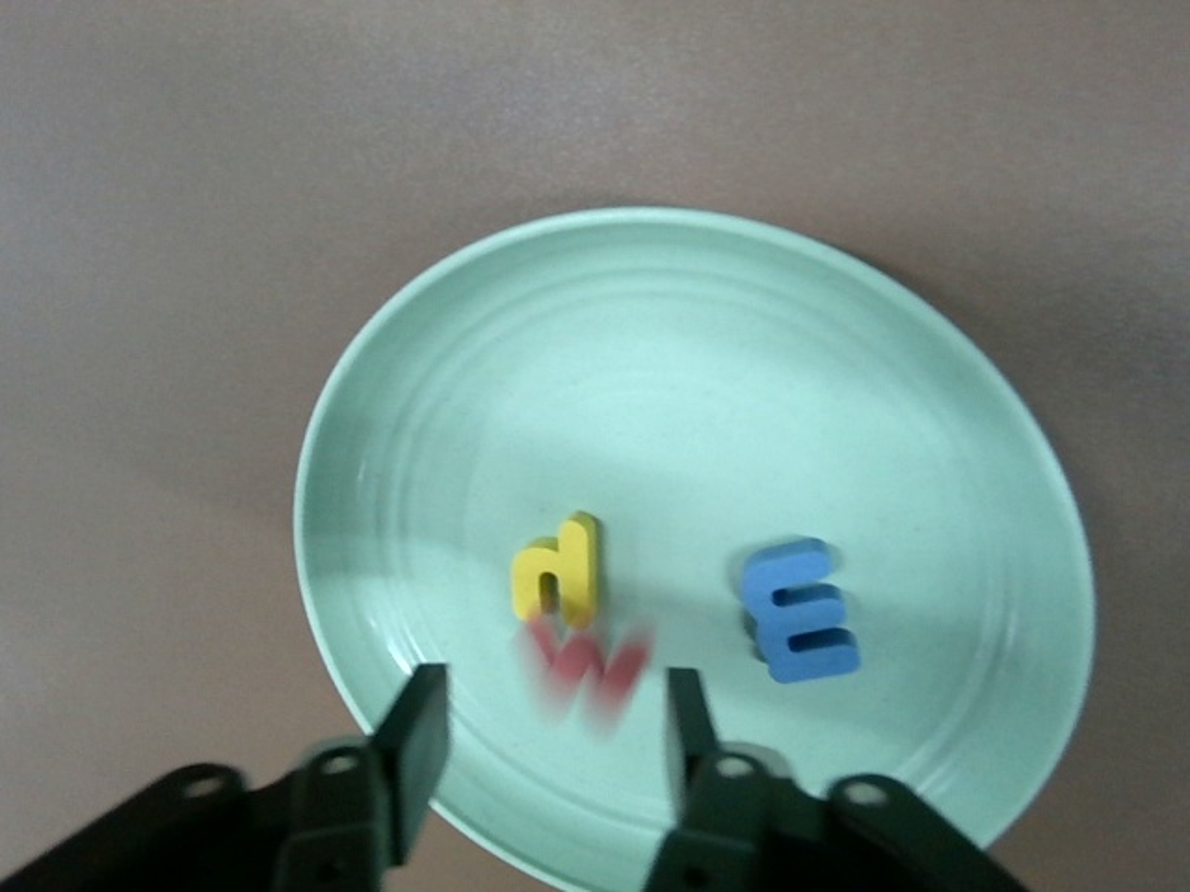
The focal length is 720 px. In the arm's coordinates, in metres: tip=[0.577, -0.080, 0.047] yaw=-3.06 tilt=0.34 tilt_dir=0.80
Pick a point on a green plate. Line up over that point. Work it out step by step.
Green plate: at (891, 355)
Going straight down, the gripper lands at: (606, 623)
Error right in the image ≈ 0.068 m
Error up in the image ≈ 0.081 m
Image right, in the arm's axes = (cos(yaw), sin(yaw)) = (cos(-3.06), sin(-3.06)) = (-0.997, -0.082)
Image up, in the arm's axes = (-sin(yaw), cos(yaw)) = (0.082, -0.997)
Move = error right * image right + error up * image up = 0.068 * (-0.997, -0.082) + 0.081 * (0.082, -0.997) = (-0.061, -0.086) m
Target = tip + move = (0.577, -0.080) + (-0.061, -0.086) = (0.516, -0.166) m
Length of the move = sqrt((-0.061)^2 + (-0.086)^2) = 0.105 m
Lined up already (within 0.02 m)? 0.105 >= 0.02, so no
